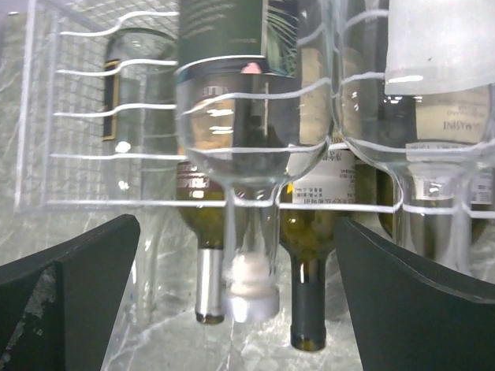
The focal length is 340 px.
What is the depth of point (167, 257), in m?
0.404
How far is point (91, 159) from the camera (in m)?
0.353
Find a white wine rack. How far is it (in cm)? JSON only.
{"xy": [57, 153], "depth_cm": 32.6}
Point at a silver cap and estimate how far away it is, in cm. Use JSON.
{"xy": [253, 309], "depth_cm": 18.6}
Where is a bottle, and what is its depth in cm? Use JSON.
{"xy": [325, 186], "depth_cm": 25.6}
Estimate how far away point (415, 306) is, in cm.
7.7
